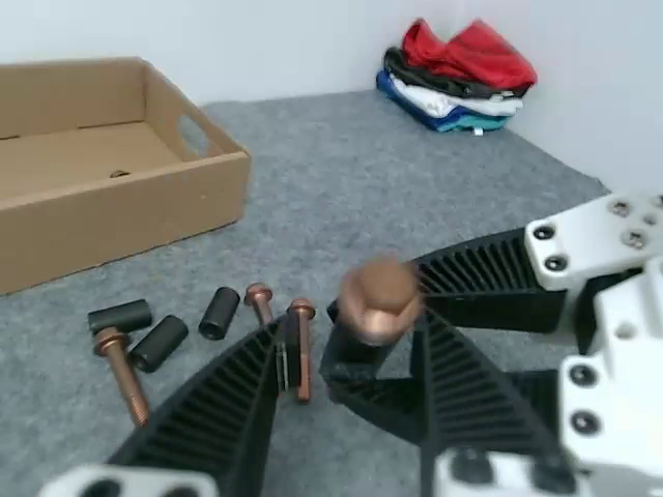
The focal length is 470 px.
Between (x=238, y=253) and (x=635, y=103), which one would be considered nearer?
(x=238, y=253)

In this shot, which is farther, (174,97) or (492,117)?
(492,117)

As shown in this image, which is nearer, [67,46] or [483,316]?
[483,316]

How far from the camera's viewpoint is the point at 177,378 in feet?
0.930

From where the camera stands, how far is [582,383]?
10.6 centimetres

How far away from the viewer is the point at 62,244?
0.990ft

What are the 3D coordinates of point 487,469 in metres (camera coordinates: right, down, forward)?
(0.025, 0.035, 0.074)

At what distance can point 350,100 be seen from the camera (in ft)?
2.193

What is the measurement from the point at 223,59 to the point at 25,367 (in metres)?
0.402

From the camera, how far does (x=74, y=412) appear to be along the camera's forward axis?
0.834 feet

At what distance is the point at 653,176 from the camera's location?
590mm

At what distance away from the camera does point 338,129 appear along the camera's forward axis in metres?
0.588

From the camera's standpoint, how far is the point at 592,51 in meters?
0.599

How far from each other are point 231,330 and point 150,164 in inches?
8.21

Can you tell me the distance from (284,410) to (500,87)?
0.546m

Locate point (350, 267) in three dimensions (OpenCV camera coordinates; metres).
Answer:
(0.018, 0.016, 0.395)

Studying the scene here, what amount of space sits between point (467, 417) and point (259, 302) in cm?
25.3

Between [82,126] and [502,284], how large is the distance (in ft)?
1.496

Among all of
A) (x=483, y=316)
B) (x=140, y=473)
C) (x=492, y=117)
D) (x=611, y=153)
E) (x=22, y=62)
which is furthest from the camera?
(x=492, y=117)

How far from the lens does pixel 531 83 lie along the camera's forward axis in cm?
65.7

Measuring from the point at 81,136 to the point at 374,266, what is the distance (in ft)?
1.405

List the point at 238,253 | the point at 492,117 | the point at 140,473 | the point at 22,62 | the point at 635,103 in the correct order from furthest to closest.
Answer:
the point at 492,117
the point at 635,103
the point at 22,62
the point at 238,253
the point at 140,473

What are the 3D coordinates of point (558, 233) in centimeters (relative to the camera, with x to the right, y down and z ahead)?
(6.3, -0.4, 13.0)
